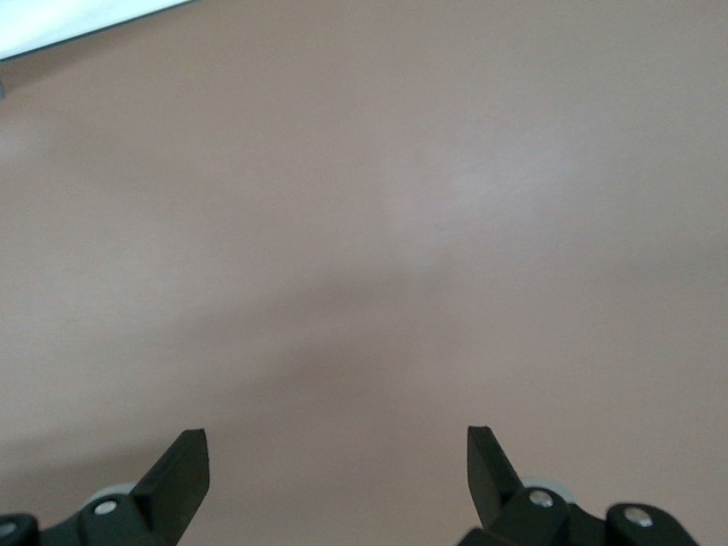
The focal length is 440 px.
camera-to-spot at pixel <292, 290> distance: 19.6 inches
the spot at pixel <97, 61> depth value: 19.6 inches
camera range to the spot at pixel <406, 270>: 19.1 inches
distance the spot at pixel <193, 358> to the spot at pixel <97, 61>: 14.1 inches
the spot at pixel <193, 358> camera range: 20.3 inches
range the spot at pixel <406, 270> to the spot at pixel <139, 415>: 14.5 inches
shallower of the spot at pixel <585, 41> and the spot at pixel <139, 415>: the spot at pixel <585, 41>
